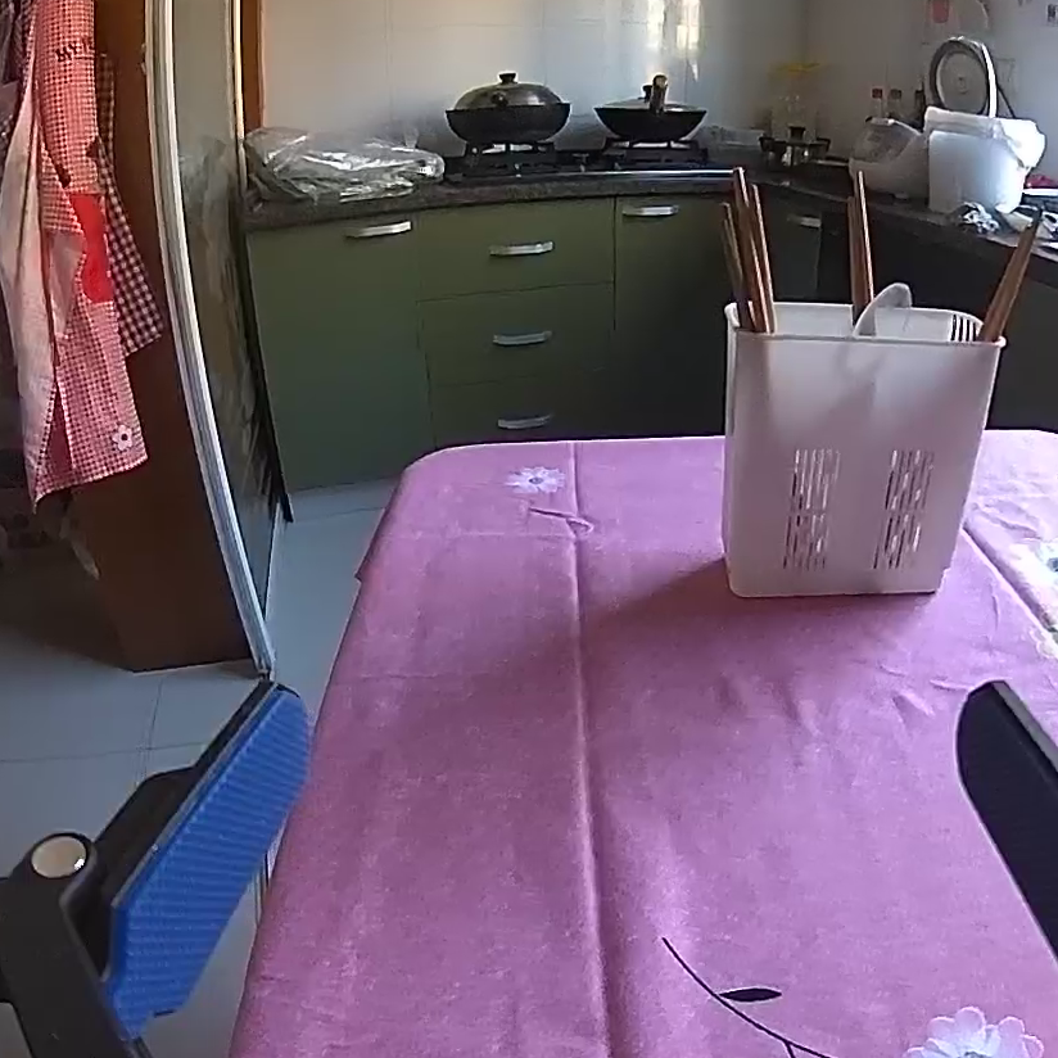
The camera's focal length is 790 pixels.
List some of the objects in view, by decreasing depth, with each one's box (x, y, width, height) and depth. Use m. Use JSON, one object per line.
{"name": "black wok with lid", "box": [596, 74, 110, 70], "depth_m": 1.917}
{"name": "black wok with lid", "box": [446, 72, 124, 74], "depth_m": 1.786}
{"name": "clear plastic bag", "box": [245, 127, 199, 75], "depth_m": 1.585}
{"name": "white plastic bucket", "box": [926, 108, 118, 104], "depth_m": 1.373}
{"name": "white plastic bucket", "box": [723, 303, 279, 293], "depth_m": 0.404}

